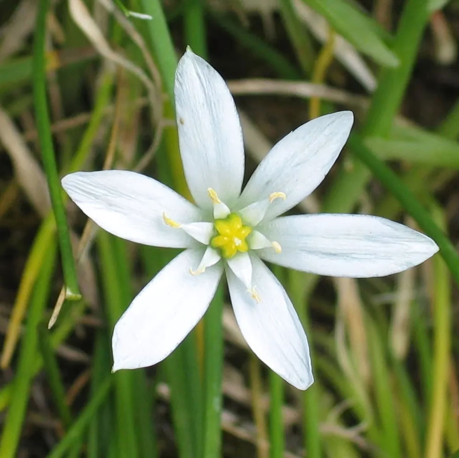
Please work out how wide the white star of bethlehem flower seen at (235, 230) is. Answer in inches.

1.4

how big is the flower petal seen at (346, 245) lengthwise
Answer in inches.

0.7

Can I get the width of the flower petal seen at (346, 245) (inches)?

0.2

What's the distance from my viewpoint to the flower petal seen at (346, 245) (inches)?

3.5

